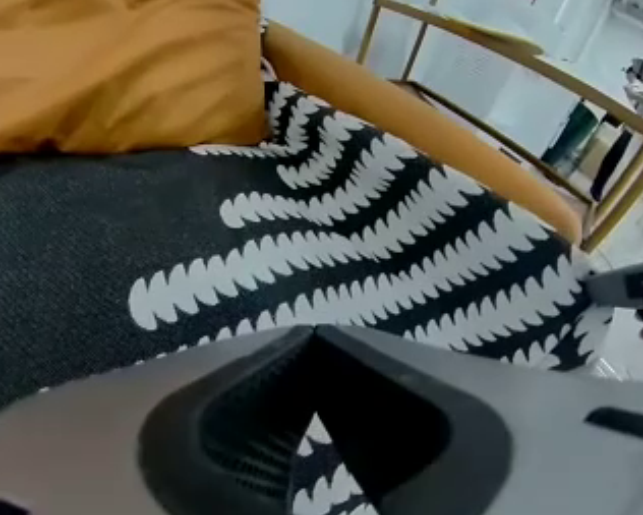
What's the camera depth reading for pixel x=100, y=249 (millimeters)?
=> 235 mm.
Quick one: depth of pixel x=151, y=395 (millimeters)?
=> 70 mm.
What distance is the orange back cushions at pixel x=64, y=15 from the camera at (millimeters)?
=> 190 mm.
